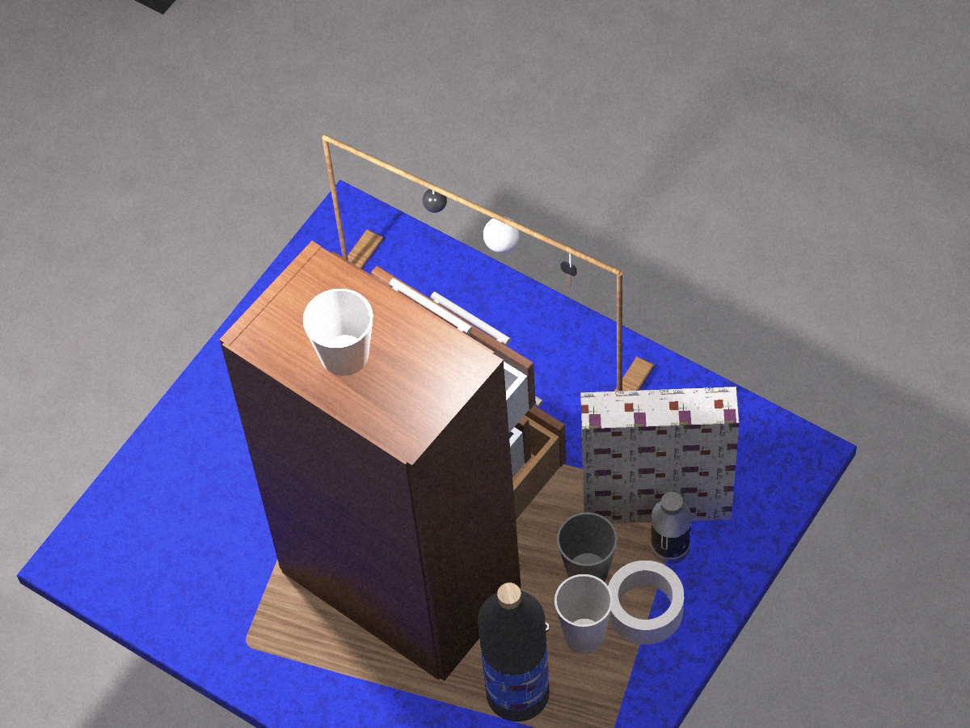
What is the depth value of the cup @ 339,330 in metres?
2.95 meters
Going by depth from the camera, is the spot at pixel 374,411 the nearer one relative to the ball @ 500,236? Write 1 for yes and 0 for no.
1
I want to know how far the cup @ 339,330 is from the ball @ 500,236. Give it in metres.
0.49 meters
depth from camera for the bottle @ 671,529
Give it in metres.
3.38 meters
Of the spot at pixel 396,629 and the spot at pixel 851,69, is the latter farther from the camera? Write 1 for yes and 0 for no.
1
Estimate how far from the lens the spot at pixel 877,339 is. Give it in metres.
4.57 meters
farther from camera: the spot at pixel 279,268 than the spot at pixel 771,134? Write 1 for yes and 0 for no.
0
